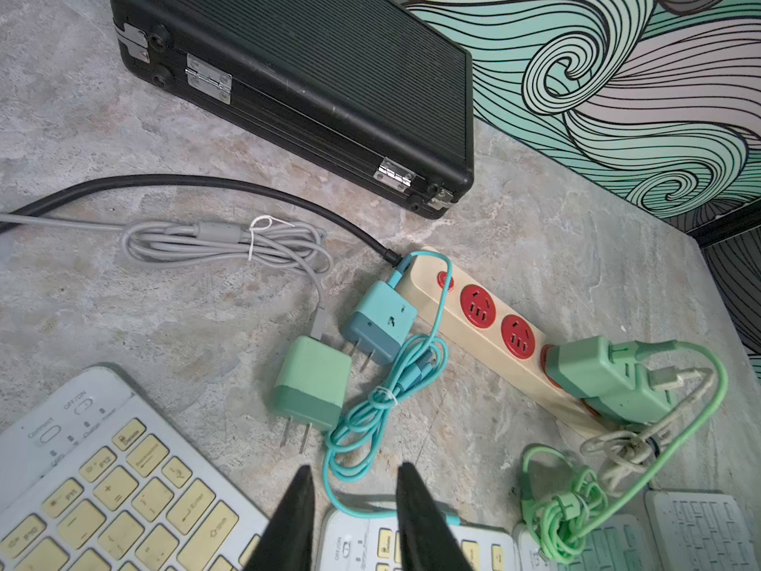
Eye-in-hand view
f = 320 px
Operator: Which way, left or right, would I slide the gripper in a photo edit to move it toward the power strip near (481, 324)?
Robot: right
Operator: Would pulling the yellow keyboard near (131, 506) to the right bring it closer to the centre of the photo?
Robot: yes
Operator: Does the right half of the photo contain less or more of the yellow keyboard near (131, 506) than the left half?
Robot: less
